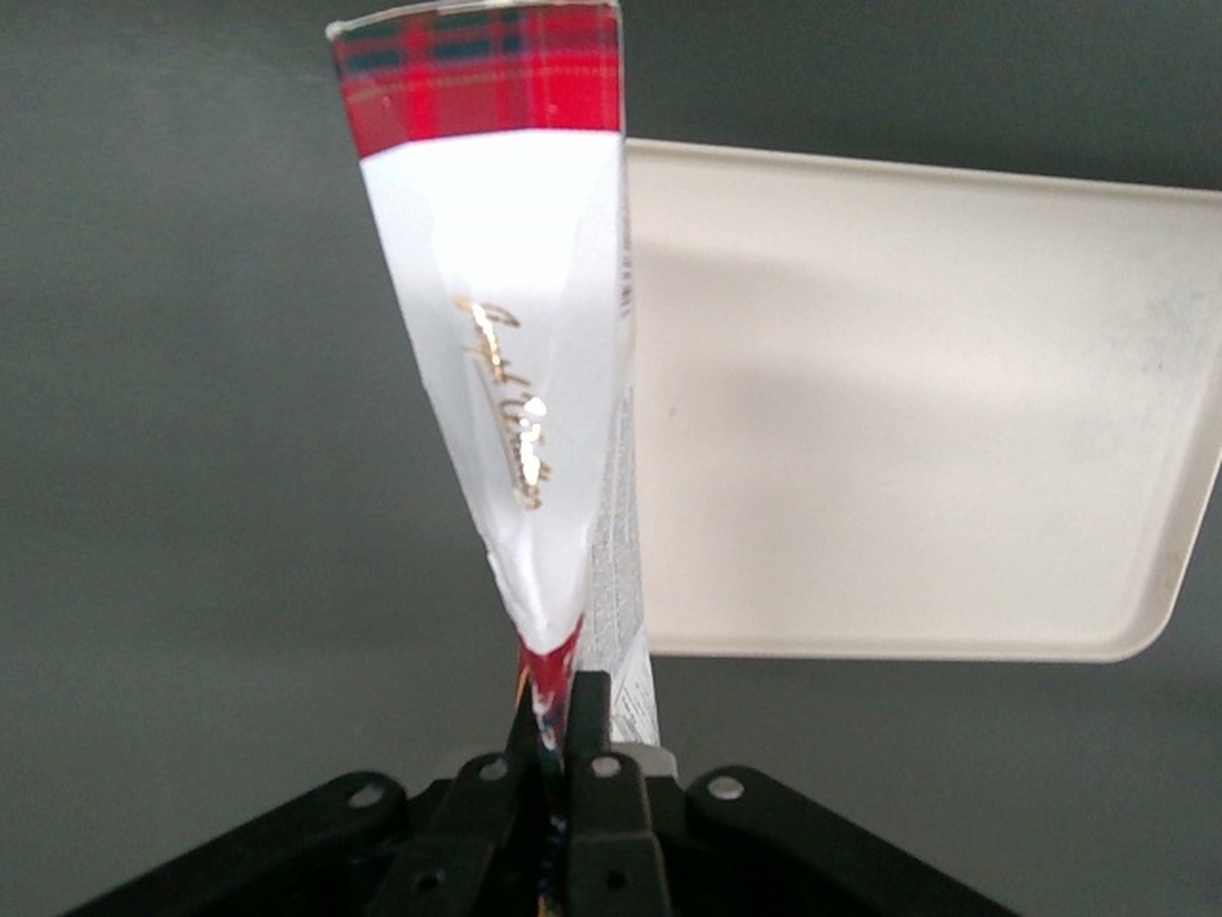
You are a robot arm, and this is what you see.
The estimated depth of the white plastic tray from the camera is 394 millimeters.
